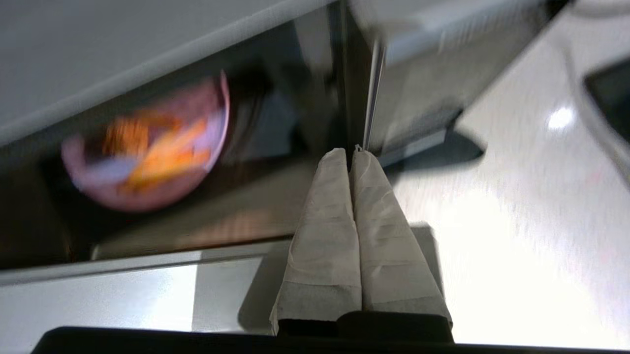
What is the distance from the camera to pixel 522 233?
0.356 metres

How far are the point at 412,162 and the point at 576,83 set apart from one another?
208mm

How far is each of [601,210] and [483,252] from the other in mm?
137

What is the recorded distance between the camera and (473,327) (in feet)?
1.161

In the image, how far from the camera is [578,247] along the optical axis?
350mm

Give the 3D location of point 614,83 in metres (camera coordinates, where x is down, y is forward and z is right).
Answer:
(-0.106, 0.355, 0.338)

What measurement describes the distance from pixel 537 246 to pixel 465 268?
0.083m

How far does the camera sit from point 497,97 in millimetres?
372

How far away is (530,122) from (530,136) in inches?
0.67

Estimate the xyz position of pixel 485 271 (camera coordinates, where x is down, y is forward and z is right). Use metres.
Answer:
(0.107, 0.358, 0.192)

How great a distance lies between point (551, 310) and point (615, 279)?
77 mm

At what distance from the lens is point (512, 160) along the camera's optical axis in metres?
0.364

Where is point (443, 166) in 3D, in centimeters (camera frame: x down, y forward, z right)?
(-1.3, 37.4, 15.0)

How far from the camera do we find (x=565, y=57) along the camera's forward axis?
0.367 meters

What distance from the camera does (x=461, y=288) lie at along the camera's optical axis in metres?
0.359

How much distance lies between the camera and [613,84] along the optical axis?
0.355m

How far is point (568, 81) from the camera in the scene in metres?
0.364

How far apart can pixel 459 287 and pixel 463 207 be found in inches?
3.58
